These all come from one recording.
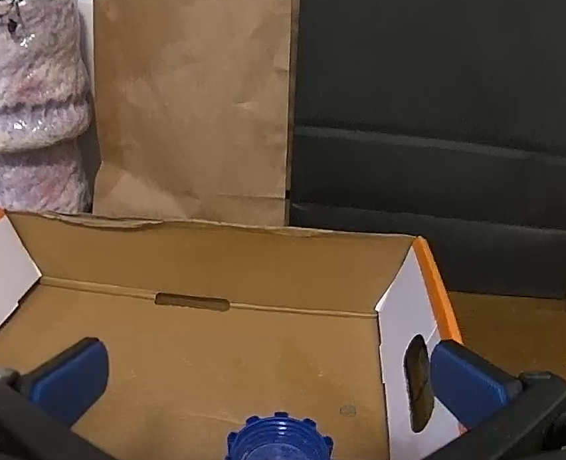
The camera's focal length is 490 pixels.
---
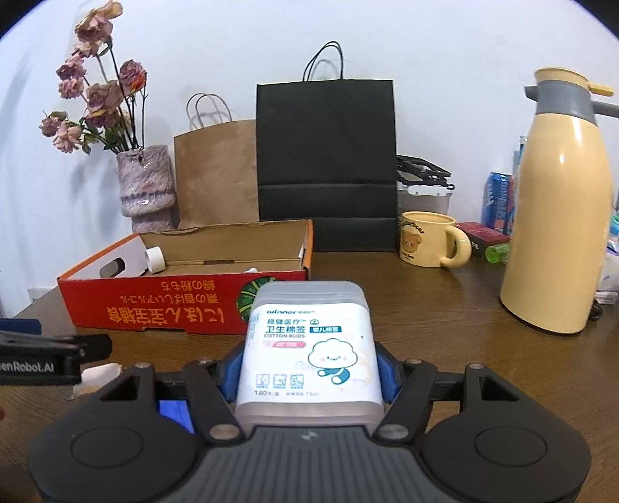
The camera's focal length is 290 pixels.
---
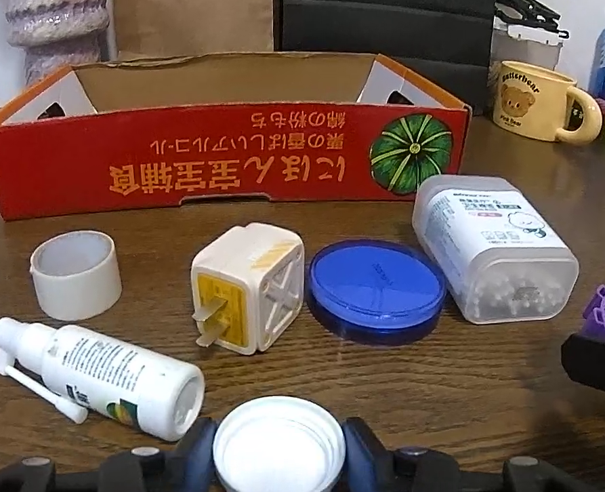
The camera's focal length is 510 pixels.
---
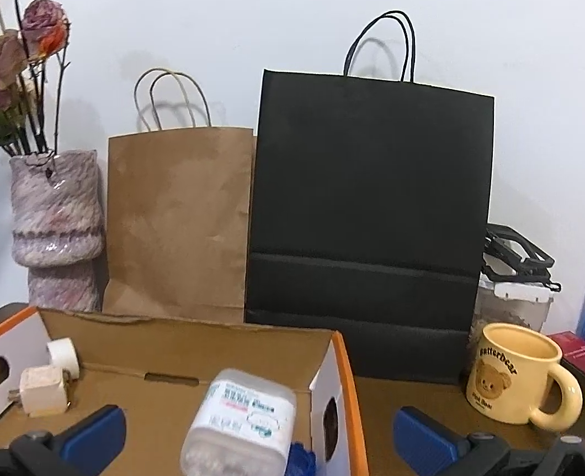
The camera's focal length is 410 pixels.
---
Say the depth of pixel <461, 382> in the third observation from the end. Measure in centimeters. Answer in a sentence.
The camera sees pixel <461, 382> in the third observation from the end at a depth of 8.3 centimeters.
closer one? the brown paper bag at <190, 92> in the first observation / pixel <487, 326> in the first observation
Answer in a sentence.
Of the brown paper bag at <190, 92> in the first observation and pixel <487, 326> in the first observation, the shallower in depth is pixel <487, 326> in the first observation.
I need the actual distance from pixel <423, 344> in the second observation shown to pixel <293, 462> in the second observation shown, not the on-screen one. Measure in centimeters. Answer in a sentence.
The straight-line distance between pixel <423, 344> in the second observation shown and pixel <293, 462> in the second observation shown is 24.6 centimeters.
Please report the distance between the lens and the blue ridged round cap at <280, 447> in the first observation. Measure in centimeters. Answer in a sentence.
The blue ridged round cap at <280, 447> in the first observation has a depth from the camera of 22.7 centimeters.
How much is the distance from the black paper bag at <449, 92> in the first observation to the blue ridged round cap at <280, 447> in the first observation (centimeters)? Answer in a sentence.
From the black paper bag at <449, 92> in the first observation to the blue ridged round cap at <280, 447> in the first observation it is 27.3 centimeters.
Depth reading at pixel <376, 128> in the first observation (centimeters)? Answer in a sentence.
Seen from the camera, pixel <376, 128> in the first observation lies at a depth of 36.9 centimeters.
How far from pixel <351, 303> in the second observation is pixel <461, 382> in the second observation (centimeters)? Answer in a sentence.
The real-world distance between pixel <461, 382> in the second observation and pixel <351, 303> in the second observation is approximately 6.4 centimeters.
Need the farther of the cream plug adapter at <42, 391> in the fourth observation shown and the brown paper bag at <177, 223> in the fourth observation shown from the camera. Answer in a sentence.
From the camera's viewpoint, the farther of the cream plug adapter at <42, 391> in the fourth observation shown and the brown paper bag at <177, 223> in the fourth observation shown is the brown paper bag.
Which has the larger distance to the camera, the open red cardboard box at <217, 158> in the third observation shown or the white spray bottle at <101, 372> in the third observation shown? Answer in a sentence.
Of the open red cardboard box at <217, 158> in the third observation shown and the white spray bottle at <101, 372> in the third observation shown, the one farther from the camera is the open red cardboard box.
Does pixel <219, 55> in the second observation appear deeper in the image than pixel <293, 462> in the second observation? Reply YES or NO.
YES
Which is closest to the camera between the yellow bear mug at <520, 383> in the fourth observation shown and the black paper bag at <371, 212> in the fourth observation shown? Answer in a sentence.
In the depth comparison of the yellow bear mug at <520, 383> in the fourth observation shown and the black paper bag at <371, 212> in the fourth observation shown, the closer one is the yellow bear mug.
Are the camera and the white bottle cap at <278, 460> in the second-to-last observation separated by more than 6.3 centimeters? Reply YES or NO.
YES
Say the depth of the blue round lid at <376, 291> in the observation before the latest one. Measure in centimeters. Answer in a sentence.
The distance from the camera to the blue round lid at <376, 291> in the observation before the latest one is 23.1 centimeters.
